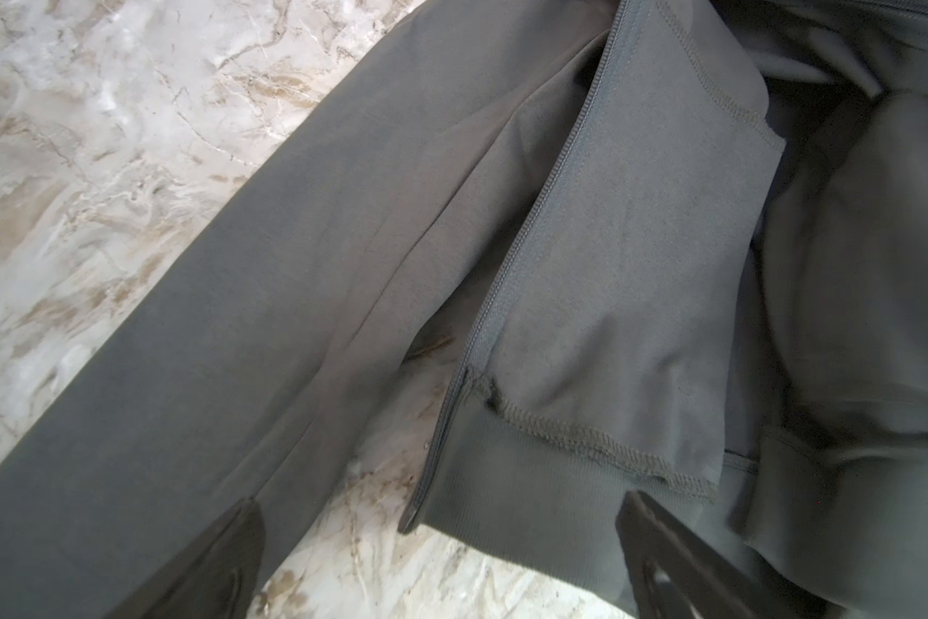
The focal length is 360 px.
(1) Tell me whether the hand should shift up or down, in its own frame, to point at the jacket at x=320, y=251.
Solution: up
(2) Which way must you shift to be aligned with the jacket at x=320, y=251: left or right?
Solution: left
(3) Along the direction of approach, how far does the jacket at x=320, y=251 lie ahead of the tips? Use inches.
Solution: approx. 5 inches
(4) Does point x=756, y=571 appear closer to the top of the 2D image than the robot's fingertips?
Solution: no
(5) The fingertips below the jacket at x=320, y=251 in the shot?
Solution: yes
